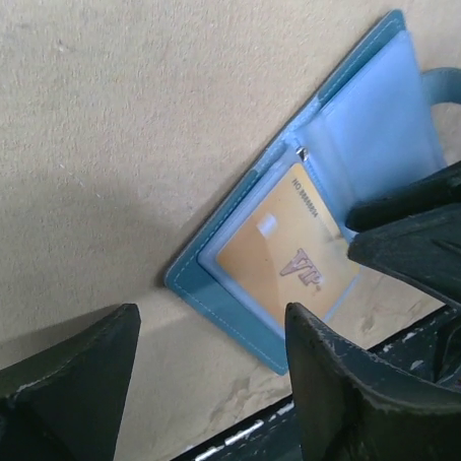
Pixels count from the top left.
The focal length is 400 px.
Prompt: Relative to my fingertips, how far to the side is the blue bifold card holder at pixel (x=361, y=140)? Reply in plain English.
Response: About 7.2cm to the right, I think.

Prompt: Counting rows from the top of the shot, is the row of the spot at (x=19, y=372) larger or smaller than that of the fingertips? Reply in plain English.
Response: The row number is larger for the spot at (x=19, y=372).

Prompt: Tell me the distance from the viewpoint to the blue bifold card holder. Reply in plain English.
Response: I'd say 19.1cm.

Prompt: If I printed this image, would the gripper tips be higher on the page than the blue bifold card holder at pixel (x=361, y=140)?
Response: No.

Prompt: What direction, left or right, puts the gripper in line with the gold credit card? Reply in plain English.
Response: Going by the photo, right.

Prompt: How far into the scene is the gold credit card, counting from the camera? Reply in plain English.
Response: Roughly 18.5cm from the viewpoint.

